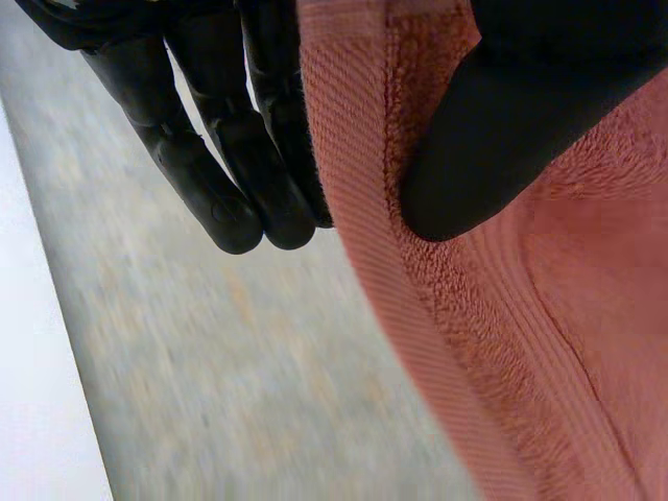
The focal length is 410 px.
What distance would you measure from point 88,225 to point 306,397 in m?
0.399

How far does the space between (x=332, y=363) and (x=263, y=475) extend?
146mm

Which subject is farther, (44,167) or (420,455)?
(44,167)

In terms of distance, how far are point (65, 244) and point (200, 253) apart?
20.6cm

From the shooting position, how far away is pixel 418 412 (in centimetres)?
47.0

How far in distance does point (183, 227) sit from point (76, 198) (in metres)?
0.181

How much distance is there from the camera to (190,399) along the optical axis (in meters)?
0.496

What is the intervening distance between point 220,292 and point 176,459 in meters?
0.203

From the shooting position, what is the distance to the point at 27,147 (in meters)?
0.645

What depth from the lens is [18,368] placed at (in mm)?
495

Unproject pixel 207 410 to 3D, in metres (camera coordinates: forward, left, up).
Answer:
(0.490, 0.154, -0.189)

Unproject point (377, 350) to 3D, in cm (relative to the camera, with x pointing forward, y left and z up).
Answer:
(49.4, -5.1, -11.6)

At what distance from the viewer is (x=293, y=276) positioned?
0.531 meters

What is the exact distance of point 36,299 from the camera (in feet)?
1.775

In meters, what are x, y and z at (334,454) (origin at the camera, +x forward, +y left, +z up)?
(0.461, 0.001, -0.227)

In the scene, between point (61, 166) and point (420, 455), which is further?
point (61, 166)

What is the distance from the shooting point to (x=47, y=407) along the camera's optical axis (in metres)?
0.488

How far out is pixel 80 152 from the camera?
630 millimetres

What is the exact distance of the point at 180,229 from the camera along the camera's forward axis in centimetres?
57.1

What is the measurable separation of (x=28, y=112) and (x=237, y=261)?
46.6 cm
